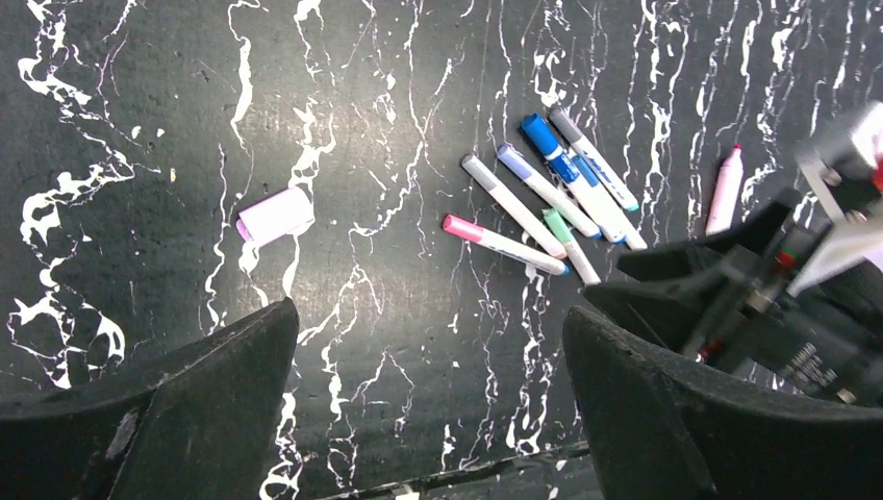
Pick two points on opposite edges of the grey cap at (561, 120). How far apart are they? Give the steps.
Physical span ≈ 3.3 cm
Endpoints: (552, 109), (578, 140)
Span in pixels = √((578 − 552)² + (140 − 109)²) = 40 px
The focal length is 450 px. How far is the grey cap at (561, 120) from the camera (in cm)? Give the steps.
Distance = focal length × physical span / span in pixels = 450 × 3.3 / 40 = 37.1 cm
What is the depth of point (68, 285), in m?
0.246
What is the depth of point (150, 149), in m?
0.251
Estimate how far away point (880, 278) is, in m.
0.200
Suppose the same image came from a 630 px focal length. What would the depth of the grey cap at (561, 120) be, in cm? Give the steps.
Distance = focal length × physical span / span in pixels = 630 × 3.3 / 40 = 52.0 cm
